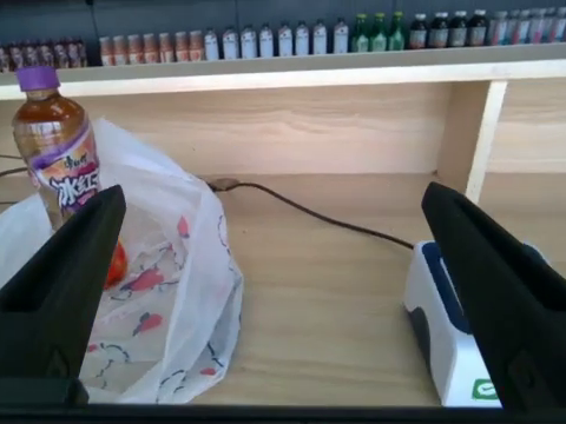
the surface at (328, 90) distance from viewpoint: 51 cm
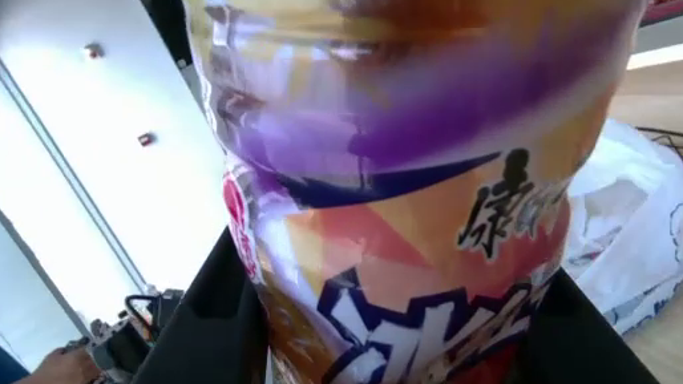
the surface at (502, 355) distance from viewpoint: 8 cm
